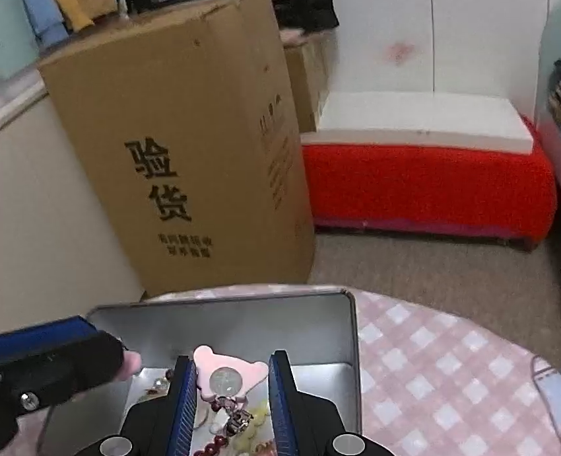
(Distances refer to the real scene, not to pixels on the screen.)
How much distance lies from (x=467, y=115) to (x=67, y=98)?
108.4 cm

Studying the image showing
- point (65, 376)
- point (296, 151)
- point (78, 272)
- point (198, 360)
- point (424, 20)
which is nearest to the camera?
point (65, 376)

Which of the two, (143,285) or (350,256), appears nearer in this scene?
(143,285)

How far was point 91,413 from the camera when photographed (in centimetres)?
18.8

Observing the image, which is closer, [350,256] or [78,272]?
[78,272]

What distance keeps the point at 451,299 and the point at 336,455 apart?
3.804 ft

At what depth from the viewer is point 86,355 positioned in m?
0.114

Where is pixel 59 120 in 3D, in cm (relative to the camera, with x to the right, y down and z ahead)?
(-50.8, -26.7, 84.0)

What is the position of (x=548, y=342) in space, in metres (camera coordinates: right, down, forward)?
(0.759, 0.287, 0.926)

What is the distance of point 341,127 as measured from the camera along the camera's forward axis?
1154 millimetres

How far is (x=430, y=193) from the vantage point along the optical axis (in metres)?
1.141

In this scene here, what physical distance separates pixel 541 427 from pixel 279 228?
789mm

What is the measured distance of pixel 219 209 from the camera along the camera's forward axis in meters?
0.887

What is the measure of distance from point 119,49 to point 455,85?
1083 millimetres

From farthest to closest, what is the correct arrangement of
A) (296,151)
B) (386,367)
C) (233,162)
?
(296,151)
(233,162)
(386,367)

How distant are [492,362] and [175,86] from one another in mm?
667

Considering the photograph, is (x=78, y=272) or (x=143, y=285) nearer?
(x=78, y=272)

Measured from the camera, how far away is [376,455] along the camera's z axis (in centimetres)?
7.2

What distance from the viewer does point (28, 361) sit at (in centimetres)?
9.8

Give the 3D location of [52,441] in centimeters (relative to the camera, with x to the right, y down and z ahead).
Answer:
(-10.6, 9.9, 15.1)

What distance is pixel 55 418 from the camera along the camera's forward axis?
0.520 feet

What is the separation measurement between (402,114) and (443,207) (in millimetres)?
303

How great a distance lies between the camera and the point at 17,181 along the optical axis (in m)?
0.736
